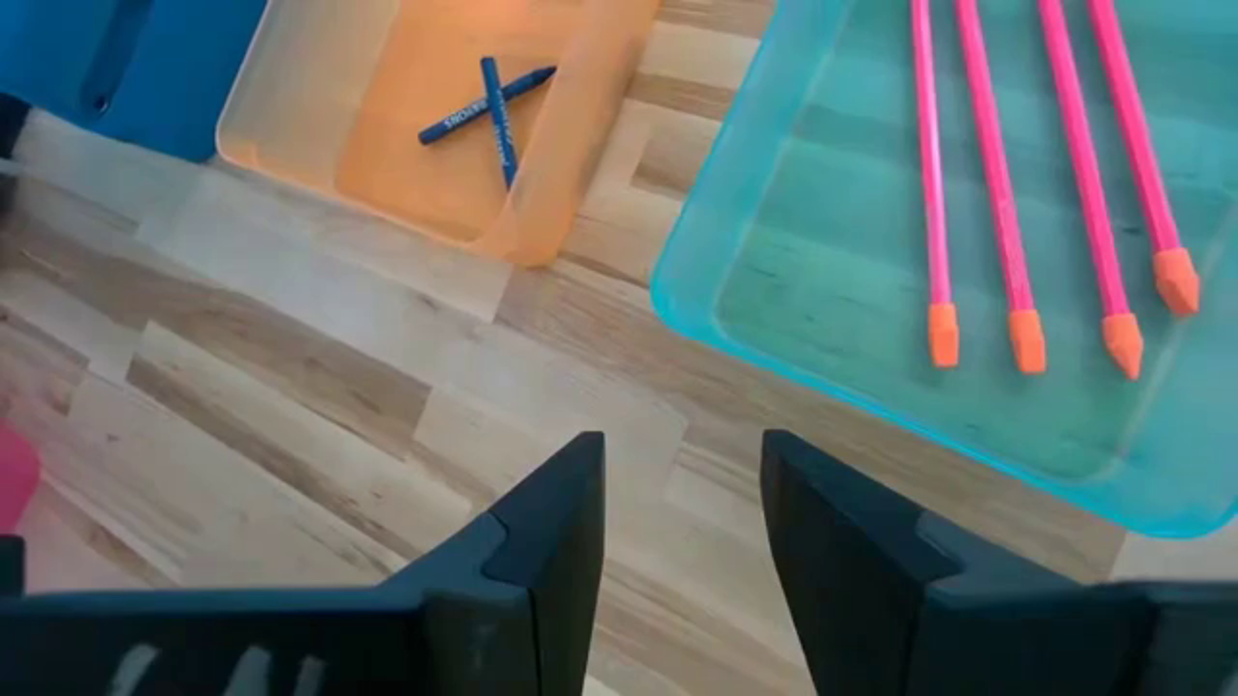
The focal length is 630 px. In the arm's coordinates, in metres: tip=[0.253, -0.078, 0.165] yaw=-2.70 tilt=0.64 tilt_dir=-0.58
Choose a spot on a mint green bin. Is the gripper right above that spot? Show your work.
Mint green bin: pixel (788, 277)
Where the gripper would land: (805, 456)
Gap right in the picture ≈ -0.004 m
Gap up in the picture ≈ 0.080 m
Picture right, in the arm's axes = (cos(yaw), sin(yaw)) = (cos(-2.70), sin(-2.70)) = (-0.904, -0.427)
Picture up, in the arm's axes = (-sin(yaw), cos(yaw)) = (0.427, -0.904)
Move = gap right × picture right + gap up × picture up = -0.004 × (-0.904, -0.427) + 0.080 × (0.427, -0.904) = (0.038, -0.071) m
New position = tip + move = (0.253, -0.078) + (0.038, -0.071) = (0.291, -0.149) m
Length of the move = √(0.038² + (-0.071)²) = 0.081 m
Lined up (within 0.02 m)? 0.081 ≥ 0.02, so no
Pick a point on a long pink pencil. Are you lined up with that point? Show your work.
Long pink pencil: pixel (1119, 327)
Where the gripper would land: (805, 456)
Gap right in the picture ≈ 0.120 m
Gap up in the picture ≈ 0.048 m
Picture right, in the arm's axes = (cos(yaw), sin(yaw)) = (cos(-2.70), sin(-2.70)) = (-0.904, -0.427)
Picture up, in the arm's axes = (-sin(yaw), cos(yaw)) = (0.427, -0.904)
Move = gap right × picture right + gap up × picture up = 0.120 × (-0.904, -0.427) + 0.048 × (0.427, -0.904) = (-0.088, -0.095) m
New position = tip + move = (0.253, -0.078) + (-0.088, -0.095) = (0.165, -0.173) m
Length of the move = √((-0.088)² + (-0.095)²) = 0.129 m
Lined up (within 0.02 m)? 0.129 ≥ 0.02, so no
